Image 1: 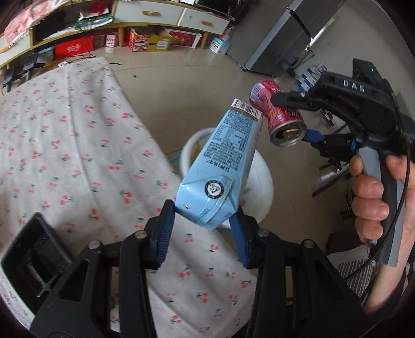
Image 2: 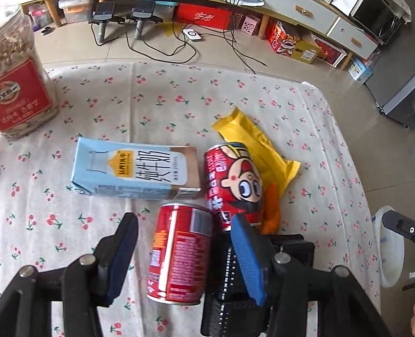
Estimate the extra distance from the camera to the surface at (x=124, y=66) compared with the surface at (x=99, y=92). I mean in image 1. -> 0.488 m
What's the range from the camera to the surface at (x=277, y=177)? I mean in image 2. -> 0.248 m
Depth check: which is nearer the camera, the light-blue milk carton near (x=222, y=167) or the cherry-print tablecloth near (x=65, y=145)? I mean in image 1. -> The light-blue milk carton
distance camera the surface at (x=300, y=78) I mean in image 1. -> 2.181 m
